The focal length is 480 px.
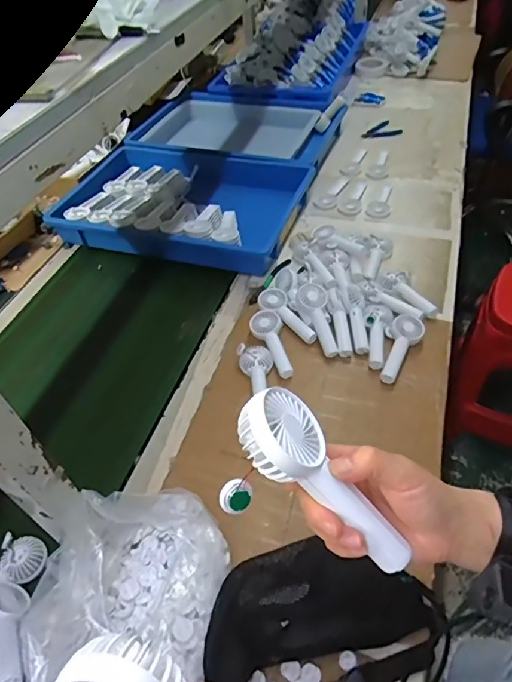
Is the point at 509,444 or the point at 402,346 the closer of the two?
the point at 402,346

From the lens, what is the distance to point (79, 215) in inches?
43.02

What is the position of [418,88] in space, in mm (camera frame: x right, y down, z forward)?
(536, -834, 1579)

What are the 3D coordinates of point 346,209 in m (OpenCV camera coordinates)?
(0.220, -0.320, 1.162)

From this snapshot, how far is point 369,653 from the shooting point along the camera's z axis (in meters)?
0.56

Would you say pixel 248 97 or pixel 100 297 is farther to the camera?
pixel 248 97

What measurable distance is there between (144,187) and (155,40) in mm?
609

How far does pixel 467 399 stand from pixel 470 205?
3.472 ft

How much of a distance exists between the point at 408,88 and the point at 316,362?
119.8cm

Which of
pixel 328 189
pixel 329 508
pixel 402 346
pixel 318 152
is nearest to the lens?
pixel 329 508

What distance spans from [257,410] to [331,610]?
411mm

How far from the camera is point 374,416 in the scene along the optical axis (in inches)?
30.51

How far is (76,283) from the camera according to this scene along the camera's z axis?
1.08m

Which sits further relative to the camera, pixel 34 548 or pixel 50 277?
pixel 50 277

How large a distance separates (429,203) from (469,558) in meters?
0.97

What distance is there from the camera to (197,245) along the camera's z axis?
3.205ft

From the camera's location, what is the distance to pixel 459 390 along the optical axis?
1.38m

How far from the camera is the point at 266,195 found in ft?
4.06

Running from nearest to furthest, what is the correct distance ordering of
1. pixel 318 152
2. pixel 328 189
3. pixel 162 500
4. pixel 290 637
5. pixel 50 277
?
pixel 290 637 < pixel 162 500 < pixel 50 277 < pixel 328 189 < pixel 318 152

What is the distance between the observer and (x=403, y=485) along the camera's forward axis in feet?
0.98

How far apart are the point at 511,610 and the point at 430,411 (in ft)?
1.67

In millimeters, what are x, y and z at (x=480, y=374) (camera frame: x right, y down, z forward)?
(616, 91, 1320)

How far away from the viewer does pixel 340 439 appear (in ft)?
2.57
